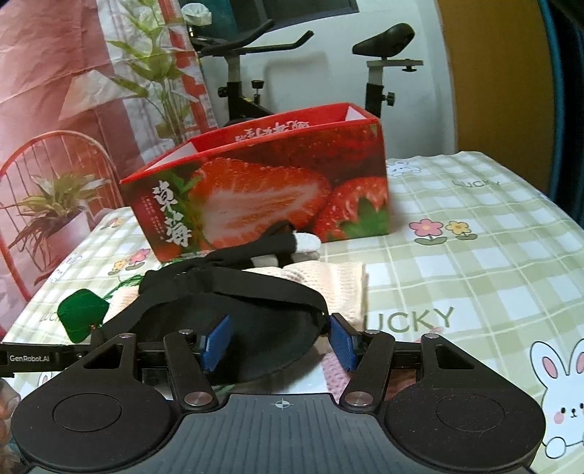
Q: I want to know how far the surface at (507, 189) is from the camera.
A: 299 mm.
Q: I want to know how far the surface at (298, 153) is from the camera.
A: 249 mm.
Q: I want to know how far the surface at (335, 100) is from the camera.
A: 1121 mm.
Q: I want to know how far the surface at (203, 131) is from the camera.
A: 965 mm.
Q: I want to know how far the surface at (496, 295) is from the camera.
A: 177 mm.
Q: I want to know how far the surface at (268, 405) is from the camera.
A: 55 mm.
